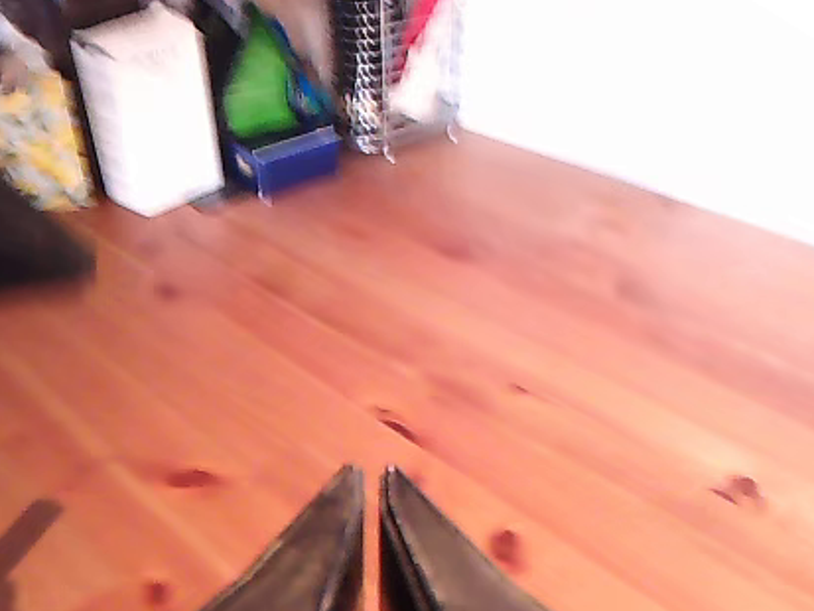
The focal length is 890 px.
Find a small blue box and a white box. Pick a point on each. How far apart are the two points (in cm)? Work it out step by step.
Small blue box: at (271, 168), depth ≈ 86.6 cm
White box: at (138, 64), depth ≈ 80.3 cm
Gap across the image ≈ 14.0 cm
Depth gap = 86.6 - 80.3 = 6.3 cm
Distance = √(gap across the image² + depth gap²) = √(14.0² + 6.3²) = 15.4 cm
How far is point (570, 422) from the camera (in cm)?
57.7
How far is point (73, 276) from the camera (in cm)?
22.0
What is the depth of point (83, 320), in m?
0.698
